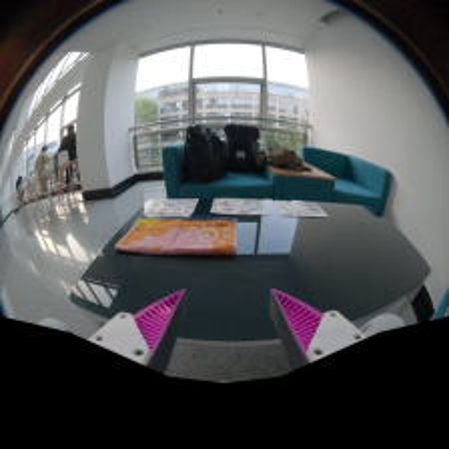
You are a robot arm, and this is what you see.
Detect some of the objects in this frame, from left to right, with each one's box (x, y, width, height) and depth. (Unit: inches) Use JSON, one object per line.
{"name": "orange folded cloth", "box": [114, 218, 123, 37], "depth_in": 19.3}
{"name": "printed paper sheet", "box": [144, 198, 54, 18], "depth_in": 27.4}
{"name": "teal sofa", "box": [162, 144, 111, 54], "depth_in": 42.2}
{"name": "black backpack", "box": [182, 124, 45, 58], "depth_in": 39.7}
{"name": "printed paper sheet", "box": [210, 198, 57, 16], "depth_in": 27.5}
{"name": "black backpack", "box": [224, 124, 37, 48], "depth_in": 53.3}
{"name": "brown bag", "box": [267, 146, 38, 24], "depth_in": 42.5}
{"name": "printed paper sheet", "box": [275, 200, 54, 16], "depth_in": 27.1}
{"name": "teal sofa", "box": [301, 146, 90, 70], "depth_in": 52.0}

